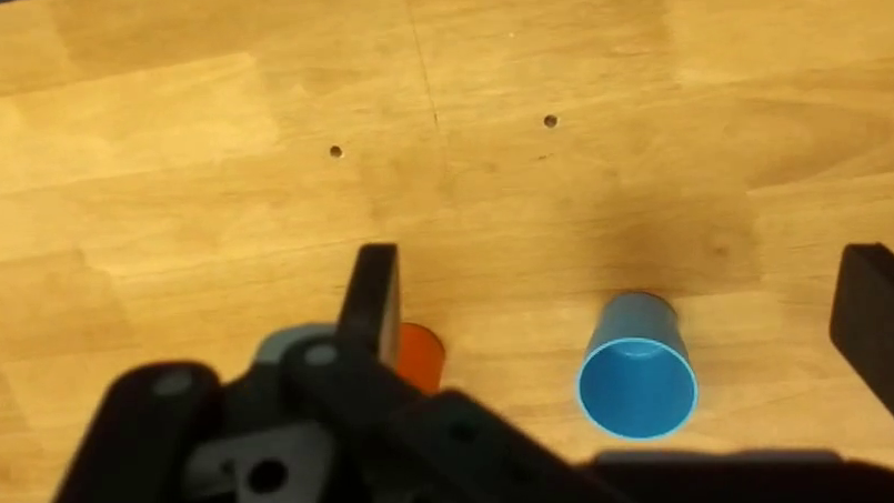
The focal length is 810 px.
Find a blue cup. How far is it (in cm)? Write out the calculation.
Location: (639, 382)
Edge pixels: (617, 438), (669, 303)
Apparent size = √((669 − 617)² + (438 − 303)²) = 145 px
Actual size ≈ 10.1 cm
Distance from the camera = focal length × actual size / apparent size = 810 × 10.1 / 145 = 56.4 cm
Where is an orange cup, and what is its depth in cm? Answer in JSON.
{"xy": [420, 356], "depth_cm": 59.6}
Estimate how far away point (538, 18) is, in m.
0.535
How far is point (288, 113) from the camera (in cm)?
59.5
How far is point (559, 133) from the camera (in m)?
0.560
